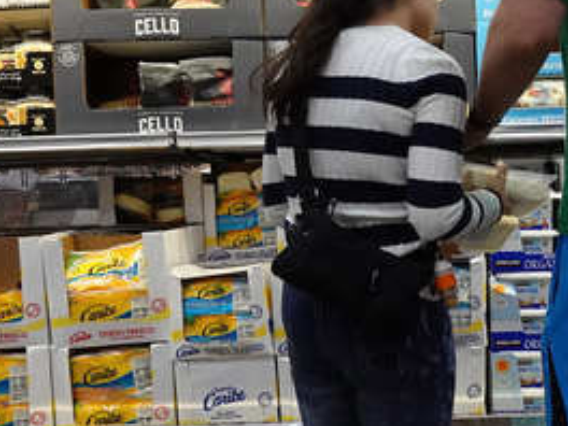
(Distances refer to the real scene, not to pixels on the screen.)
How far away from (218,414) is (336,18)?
47.9 inches

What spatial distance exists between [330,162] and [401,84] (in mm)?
174

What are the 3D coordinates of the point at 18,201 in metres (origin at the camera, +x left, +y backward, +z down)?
(0.76, -3.02, -0.04)

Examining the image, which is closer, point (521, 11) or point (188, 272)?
point (521, 11)

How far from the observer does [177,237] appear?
2.51 m

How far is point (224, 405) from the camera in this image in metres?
2.42

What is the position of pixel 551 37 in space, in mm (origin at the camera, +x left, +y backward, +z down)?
(-389, -1311, -258)

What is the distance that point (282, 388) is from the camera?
7.90ft

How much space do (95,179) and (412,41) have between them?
1621 mm

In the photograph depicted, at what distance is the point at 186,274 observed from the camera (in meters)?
2.40

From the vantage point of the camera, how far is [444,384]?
160 cm

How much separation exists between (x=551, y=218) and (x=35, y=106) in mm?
1334

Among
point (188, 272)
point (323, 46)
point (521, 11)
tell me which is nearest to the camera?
point (521, 11)

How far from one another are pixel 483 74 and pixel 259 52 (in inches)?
38.6

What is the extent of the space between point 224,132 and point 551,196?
809 mm

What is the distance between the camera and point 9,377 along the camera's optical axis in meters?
2.55

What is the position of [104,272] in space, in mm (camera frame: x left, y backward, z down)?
(424, -2470, 144)

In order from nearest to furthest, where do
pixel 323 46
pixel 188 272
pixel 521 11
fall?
pixel 521 11 < pixel 323 46 < pixel 188 272

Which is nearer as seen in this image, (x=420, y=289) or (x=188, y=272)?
(x=420, y=289)

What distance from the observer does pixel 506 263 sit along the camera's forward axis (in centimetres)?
230

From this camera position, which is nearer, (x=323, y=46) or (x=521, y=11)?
(x=521, y=11)

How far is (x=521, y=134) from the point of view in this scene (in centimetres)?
224

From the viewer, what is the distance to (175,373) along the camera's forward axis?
2.44 meters
